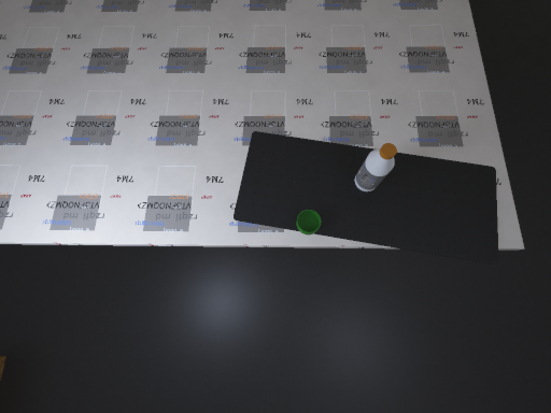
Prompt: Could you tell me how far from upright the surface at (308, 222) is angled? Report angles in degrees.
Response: 90

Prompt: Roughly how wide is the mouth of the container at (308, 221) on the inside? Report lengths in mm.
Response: 52

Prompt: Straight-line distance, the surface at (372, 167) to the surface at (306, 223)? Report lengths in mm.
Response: 198

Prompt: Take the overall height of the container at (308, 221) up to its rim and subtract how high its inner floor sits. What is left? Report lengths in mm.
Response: 21

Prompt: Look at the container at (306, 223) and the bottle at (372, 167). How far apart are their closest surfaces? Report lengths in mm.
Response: 126

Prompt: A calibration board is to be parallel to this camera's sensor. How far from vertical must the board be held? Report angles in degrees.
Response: 73

